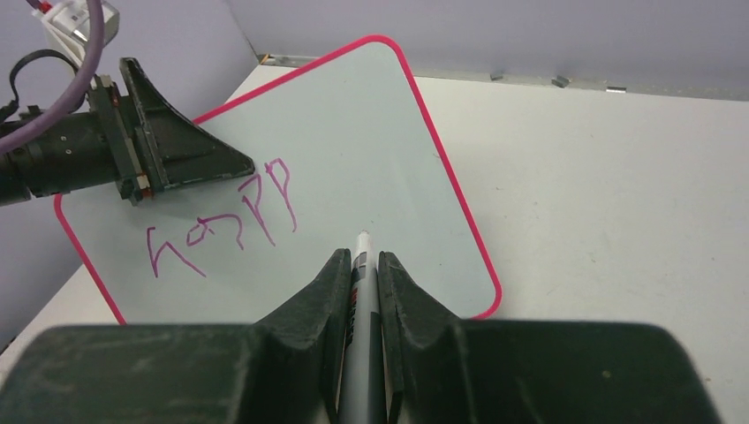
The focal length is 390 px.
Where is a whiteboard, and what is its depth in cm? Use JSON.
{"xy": [201, 256], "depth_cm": 36.4}
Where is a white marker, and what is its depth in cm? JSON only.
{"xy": [362, 379], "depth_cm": 8.6}
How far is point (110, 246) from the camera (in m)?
0.361
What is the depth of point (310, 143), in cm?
34.5
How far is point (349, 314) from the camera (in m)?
0.106
